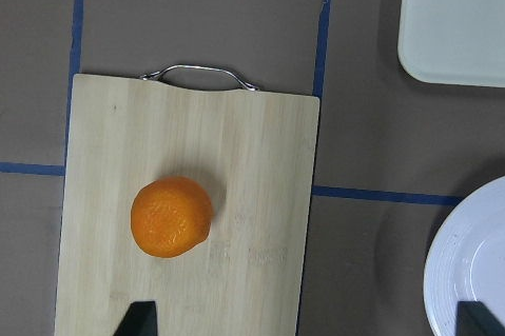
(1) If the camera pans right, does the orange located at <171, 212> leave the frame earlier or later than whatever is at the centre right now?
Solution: earlier
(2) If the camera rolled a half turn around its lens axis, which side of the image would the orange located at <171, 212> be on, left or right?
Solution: right
